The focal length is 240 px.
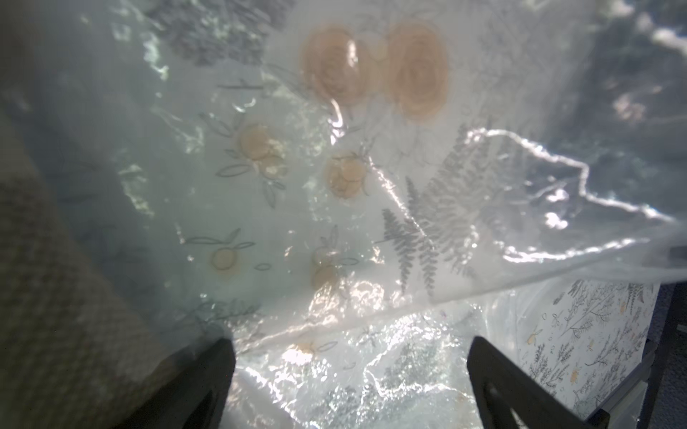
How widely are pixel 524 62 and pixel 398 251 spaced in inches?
5.15

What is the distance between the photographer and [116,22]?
67 mm

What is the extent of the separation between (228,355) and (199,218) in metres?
0.050

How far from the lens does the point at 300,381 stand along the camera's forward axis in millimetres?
114

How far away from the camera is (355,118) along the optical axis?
10.3 centimetres

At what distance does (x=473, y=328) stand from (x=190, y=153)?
0.628ft

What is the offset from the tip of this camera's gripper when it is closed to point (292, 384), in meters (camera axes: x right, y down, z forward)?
(-0.026, 0.025, 0.018)

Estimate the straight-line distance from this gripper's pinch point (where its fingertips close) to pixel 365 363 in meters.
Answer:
0.045

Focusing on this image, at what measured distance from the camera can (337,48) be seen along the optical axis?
9.5 centimetres

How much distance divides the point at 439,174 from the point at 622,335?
16.87 inches

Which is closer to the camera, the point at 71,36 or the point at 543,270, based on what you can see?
the point at 71,36

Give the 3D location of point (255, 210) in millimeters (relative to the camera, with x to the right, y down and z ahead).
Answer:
(-35, -1, 92)

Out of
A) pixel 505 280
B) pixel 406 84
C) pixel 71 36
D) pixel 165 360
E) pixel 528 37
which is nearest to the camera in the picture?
pixel 71 36

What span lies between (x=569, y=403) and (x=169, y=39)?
46.2 centimetres

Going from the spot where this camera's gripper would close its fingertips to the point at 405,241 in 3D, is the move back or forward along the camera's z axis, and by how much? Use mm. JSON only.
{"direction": "forward", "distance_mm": 33}

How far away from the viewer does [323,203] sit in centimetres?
10.4

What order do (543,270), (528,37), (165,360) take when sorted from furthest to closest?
(543,270), (528,37), (165,360)

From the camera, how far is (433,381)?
160 millimetres

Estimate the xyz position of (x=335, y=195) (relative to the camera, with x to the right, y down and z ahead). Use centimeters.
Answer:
(-0.5, -0.7, 10.6)

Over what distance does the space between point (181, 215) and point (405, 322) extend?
121 millimetres

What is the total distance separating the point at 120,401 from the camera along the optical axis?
0.075 meters

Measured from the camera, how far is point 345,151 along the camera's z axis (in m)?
0.104

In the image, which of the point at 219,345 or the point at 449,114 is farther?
the point at 449,114

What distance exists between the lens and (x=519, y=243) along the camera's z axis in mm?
177

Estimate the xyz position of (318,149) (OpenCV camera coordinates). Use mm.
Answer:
(-11, -24, 99)

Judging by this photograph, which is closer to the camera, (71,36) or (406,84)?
(71,36)

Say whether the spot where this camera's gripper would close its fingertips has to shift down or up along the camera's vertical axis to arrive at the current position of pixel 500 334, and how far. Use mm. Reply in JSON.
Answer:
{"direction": "down", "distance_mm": 38}
